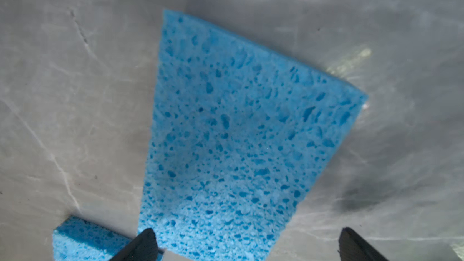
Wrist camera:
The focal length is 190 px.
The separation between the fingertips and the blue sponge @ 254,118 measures 2.3 in.
